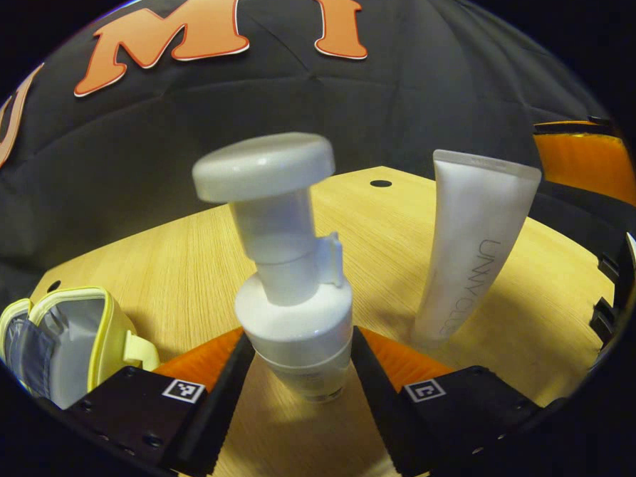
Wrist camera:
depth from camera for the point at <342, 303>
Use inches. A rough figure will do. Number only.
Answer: 3
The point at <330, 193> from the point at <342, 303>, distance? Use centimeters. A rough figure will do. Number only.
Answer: 43
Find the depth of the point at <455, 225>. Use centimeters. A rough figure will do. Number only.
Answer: 11
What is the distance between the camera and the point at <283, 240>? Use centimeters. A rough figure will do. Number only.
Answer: 7
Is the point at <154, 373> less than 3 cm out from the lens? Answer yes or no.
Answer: no
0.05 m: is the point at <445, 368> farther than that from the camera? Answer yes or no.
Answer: yes
